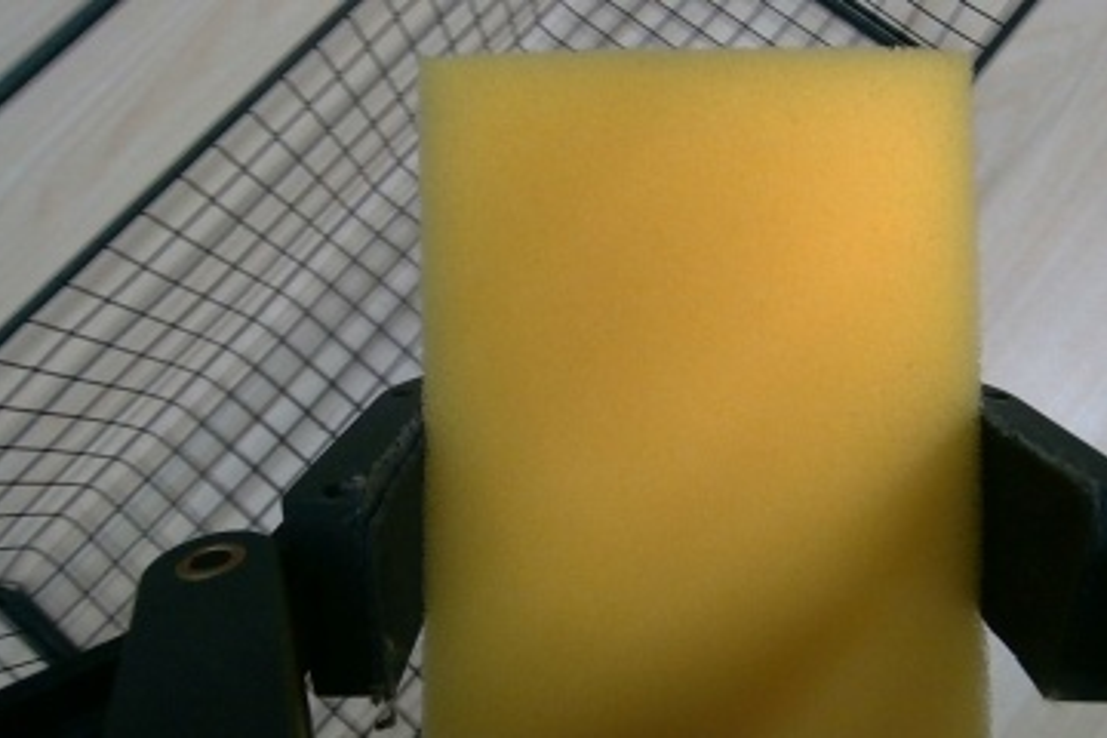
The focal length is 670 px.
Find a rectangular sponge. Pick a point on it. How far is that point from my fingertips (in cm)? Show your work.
Where the fingertips would meet: at (687, 413), depth ≈ 11.4 cm
Rectangular sponge: at (696, 401), depth ≈ 7.2 cm
Ahead = object depth − fingertip depth = 7.2 − 11.4 = -4.2 cm
Right of the fingertips ≈ -0.3 cm
Down from the fingertips ≈ -0.4 cm
Distance = √(ahead² + right² + down²) = √((-4.2)² + (-0.3)² + (-0.4)²) = 4.2 cm
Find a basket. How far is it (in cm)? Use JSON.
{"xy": [164, 309], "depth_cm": 24.5}
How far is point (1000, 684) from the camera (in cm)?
21.9
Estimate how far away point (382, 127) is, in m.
0.257
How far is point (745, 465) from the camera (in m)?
0.072
